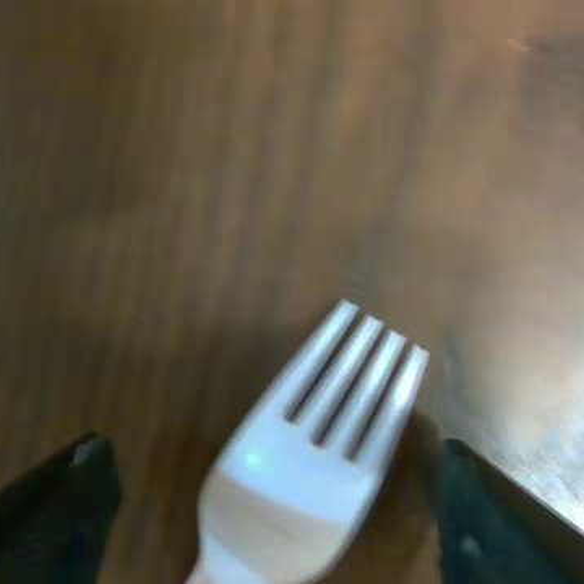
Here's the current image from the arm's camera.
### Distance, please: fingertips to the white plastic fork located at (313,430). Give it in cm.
1.3 centimetres

